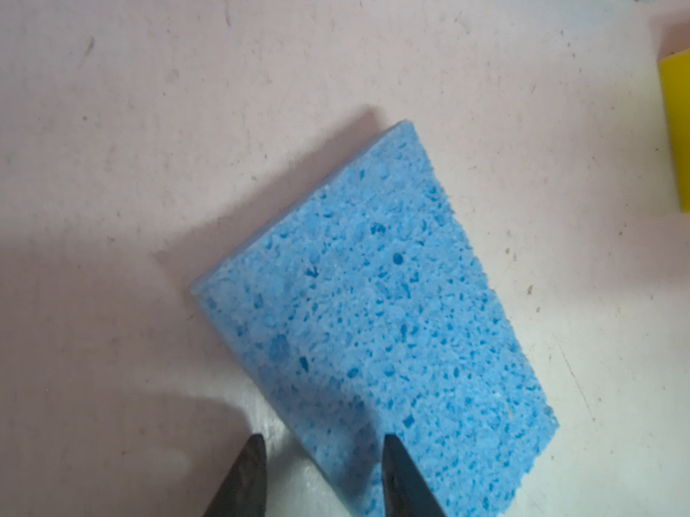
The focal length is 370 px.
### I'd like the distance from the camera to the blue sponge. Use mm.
101 millimetres

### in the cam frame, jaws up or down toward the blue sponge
up

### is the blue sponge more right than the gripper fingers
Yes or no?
yes

